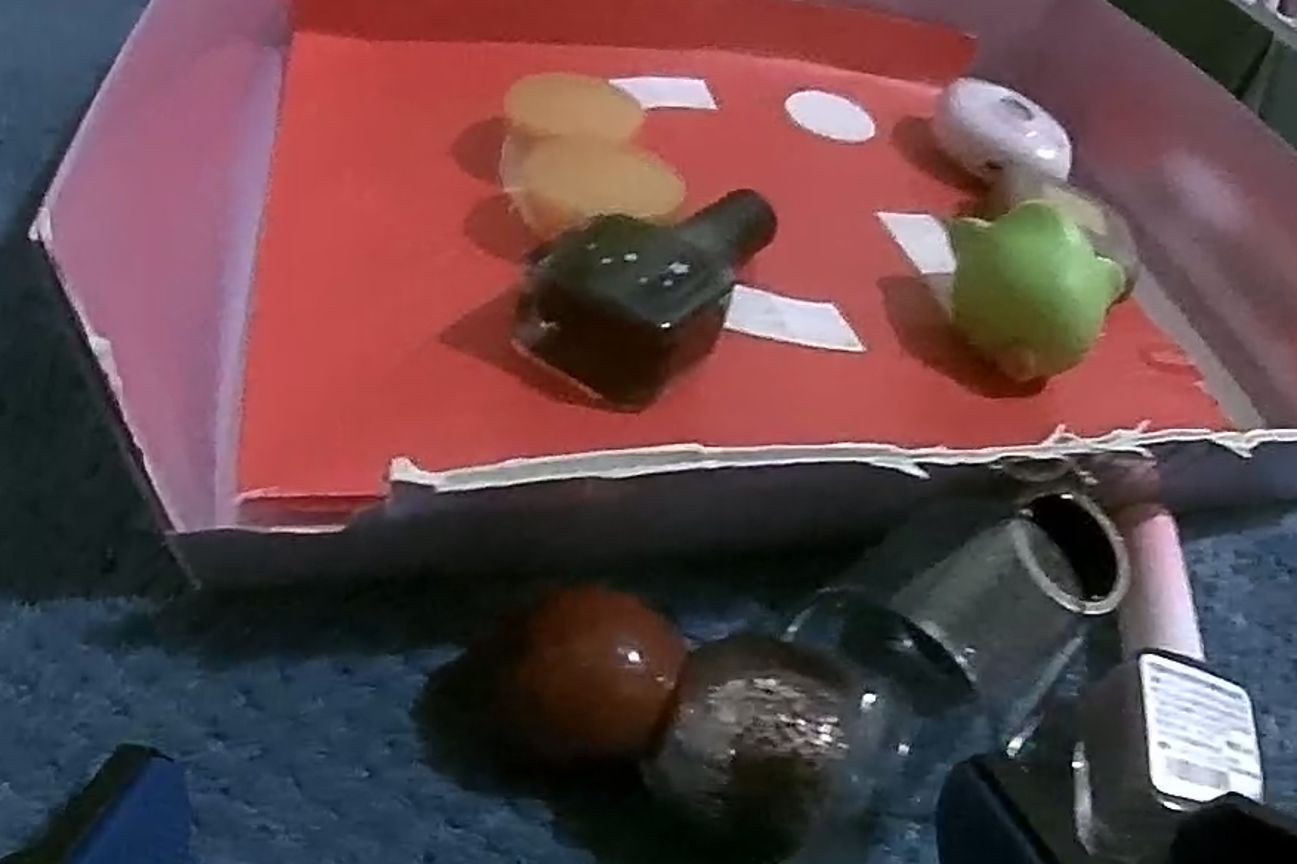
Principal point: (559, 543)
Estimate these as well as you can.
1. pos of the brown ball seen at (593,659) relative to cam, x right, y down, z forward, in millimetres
5, 20, 119
